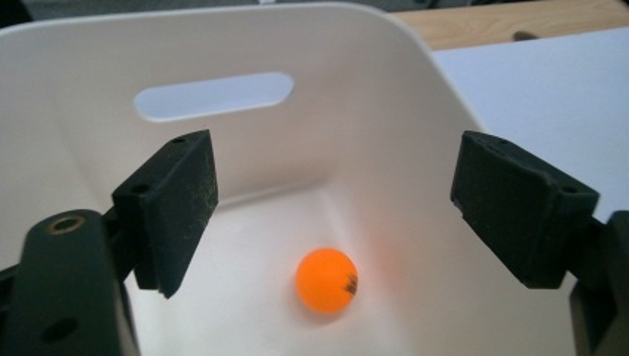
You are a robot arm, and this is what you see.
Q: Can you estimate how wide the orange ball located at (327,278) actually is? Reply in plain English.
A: It's about 1.6 inches across.
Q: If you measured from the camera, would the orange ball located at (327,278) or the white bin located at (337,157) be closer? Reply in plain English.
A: the orange ball
